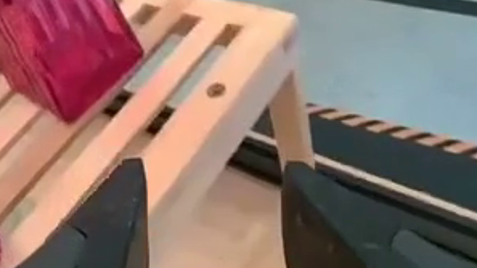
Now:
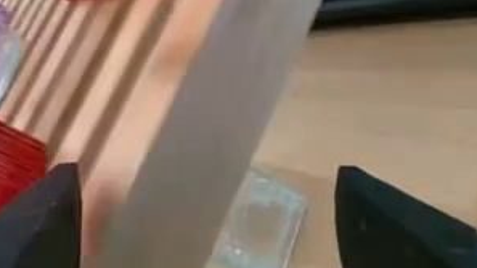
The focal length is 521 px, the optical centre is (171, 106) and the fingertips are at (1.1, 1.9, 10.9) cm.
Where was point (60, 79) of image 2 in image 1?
[7, 172]
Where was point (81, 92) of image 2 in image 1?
[26, 189]
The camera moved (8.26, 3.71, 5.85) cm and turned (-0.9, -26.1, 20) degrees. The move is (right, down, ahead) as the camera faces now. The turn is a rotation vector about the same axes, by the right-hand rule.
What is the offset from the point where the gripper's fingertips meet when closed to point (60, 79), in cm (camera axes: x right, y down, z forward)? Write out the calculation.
Match in image 1: (7, 172)
Lens distortion: small
Without the rotation = (7, 172) rotated by (0.9, 26.1, -20) degrees = (276, 172)
Disparity in x = 276 - 60 = 216 px
Pixels from centre = 276 - 171 = 105 px
Depth = (focal length · move right - pixels from centre · move ahead) / disparity = (521 · 8.26 - 105 · 5.85) / 216 = (4303.46 - 614.25) / 216 = 3689.21 / 216 = 17.1 cm
Right of the camera = (x - centre x) · depth / focal length = (60 - 171) · 17.1 / 521 = -3.6 cm
Down from the camera = (y - centre y) · depth / focal length = (79 - 106) · 17.1 / 521 = -0.9 cm
From the fingertips = (right, down, depth) - fingertips = (-3.6, -0.9, 17.1) - (1.1, 1.9, 10.9) = (-4.7, -2.8, 6.2) cm
Between the fingers? no
